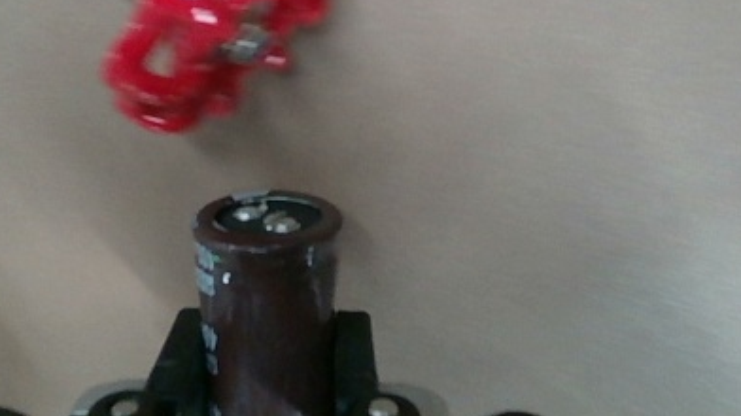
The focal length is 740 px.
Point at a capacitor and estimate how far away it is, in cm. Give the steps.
Pixel: (265, 350)
Edges: (206, 357), (331, 357)
Apparent size = 331 − 206 = 125 px
True size ≈ 2.4 cm
Depth = focal length × true size ÷ apparent size = 740 × 2.4 ÷ 125 = 14.2 cm
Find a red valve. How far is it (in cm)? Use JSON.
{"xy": [222, 10], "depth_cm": 12.1}
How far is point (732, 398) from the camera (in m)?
0.176
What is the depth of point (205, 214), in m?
0.148
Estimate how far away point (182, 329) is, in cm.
15.1
